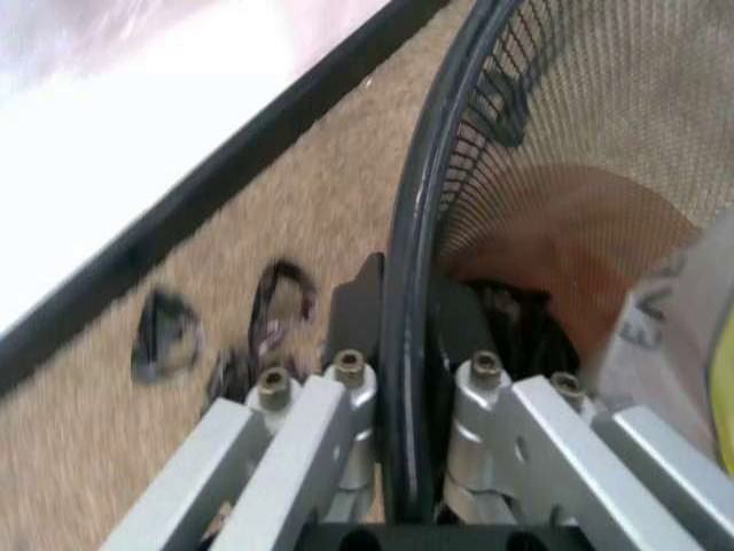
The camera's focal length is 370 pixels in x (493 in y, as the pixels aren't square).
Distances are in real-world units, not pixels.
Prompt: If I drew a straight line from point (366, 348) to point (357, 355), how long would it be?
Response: 0.5 centimeters.

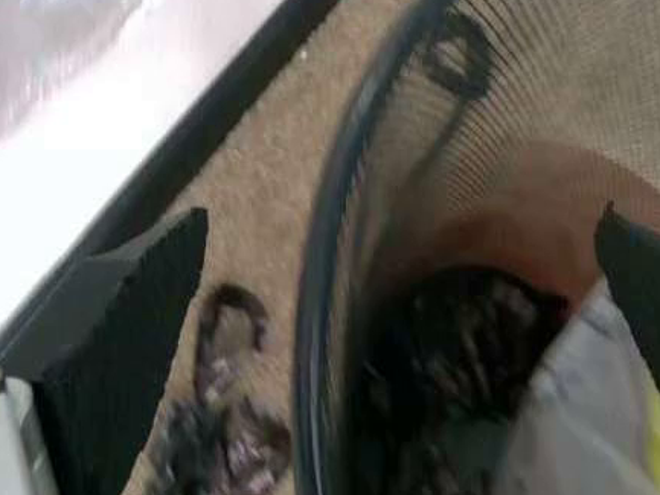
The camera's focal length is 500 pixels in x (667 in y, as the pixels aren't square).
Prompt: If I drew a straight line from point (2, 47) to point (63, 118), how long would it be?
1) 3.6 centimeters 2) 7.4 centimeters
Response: 1

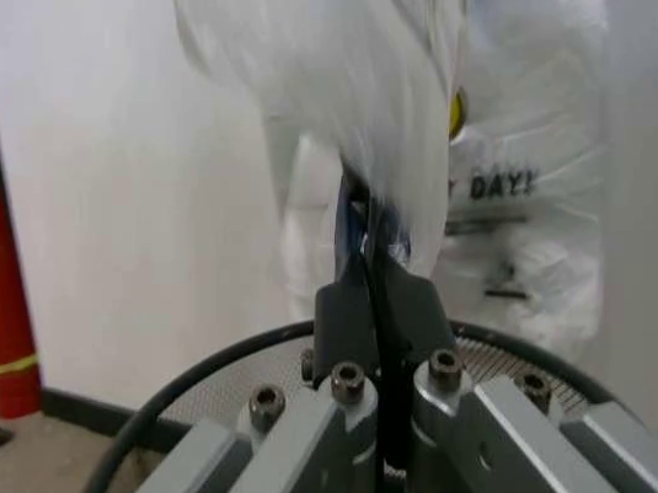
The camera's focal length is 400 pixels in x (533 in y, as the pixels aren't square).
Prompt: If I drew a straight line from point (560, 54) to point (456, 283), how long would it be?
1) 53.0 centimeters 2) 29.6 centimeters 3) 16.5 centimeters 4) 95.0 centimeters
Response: 3

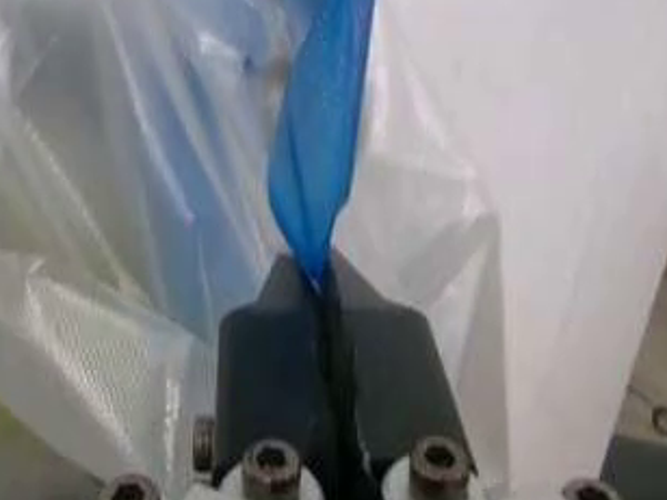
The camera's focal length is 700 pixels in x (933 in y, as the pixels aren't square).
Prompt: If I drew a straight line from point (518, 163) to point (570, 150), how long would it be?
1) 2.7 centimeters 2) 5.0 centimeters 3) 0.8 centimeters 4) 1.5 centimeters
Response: 2

